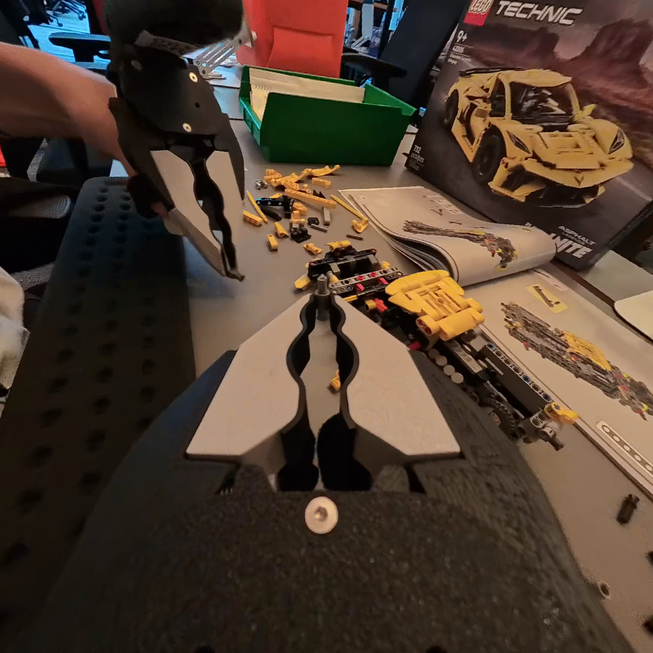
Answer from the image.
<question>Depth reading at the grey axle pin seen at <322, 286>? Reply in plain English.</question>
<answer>The grey axle pin seen at <322, 286> sits about 5.4 inches away.</answer>
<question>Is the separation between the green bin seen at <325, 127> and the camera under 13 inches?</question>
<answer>no</answer>
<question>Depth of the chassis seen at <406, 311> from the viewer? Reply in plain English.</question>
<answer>It's about 7.8 inches away.</answer>
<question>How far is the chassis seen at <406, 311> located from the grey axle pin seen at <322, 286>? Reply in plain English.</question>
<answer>Looks like 3.4 inches.</answer>
